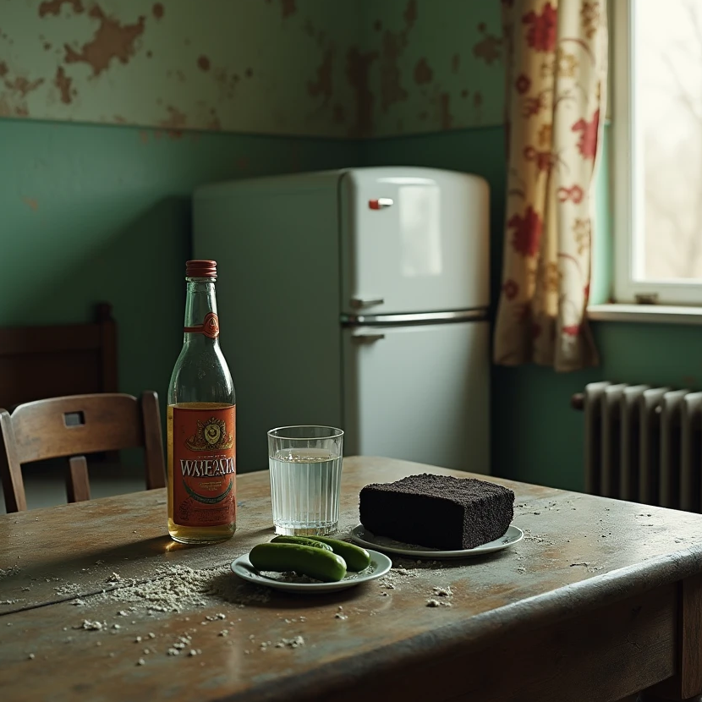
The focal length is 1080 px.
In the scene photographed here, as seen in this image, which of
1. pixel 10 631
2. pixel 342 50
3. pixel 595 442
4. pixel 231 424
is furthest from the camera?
pixel 342 50

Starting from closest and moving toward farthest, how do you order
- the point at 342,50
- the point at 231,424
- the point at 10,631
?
the point at 10,631 → the point at 231,424 → the point at 342,50

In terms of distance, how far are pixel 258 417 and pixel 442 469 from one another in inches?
57.4

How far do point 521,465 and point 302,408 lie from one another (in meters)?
0.79

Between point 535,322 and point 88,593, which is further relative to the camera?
point 535,322

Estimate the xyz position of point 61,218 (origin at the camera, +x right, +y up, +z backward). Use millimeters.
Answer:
(-878, 401, -3258)

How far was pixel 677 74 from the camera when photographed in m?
3.21

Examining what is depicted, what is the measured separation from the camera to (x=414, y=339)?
10.4ft

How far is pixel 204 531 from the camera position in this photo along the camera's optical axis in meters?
1.37

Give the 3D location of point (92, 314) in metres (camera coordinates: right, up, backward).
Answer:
(-0.80, 0.11, -3.35)

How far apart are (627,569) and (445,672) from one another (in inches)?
10.6

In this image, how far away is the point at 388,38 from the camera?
3896 millimetres

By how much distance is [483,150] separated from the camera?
3602mm

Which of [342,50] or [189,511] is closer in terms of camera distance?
[189,511]

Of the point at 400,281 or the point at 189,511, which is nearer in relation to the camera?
the point at 189,511

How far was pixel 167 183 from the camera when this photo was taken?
352cm

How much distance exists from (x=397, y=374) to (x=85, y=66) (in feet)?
4.36

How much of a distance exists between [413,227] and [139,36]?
108cm

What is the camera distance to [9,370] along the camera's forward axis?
10.3ft

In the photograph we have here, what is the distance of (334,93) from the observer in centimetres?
394

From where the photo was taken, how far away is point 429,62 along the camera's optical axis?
3742 millimetres

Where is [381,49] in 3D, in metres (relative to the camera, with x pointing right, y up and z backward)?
(0.11, 1.10, -3.93)

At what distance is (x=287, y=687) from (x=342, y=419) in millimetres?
2165
